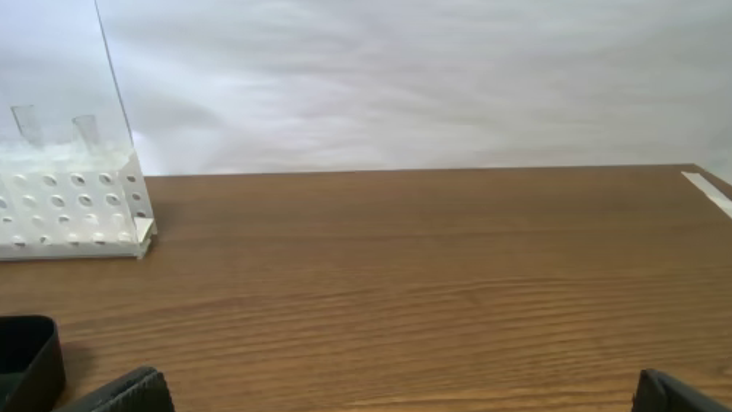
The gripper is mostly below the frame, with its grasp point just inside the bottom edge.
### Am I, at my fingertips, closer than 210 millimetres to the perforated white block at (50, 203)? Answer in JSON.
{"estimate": false}

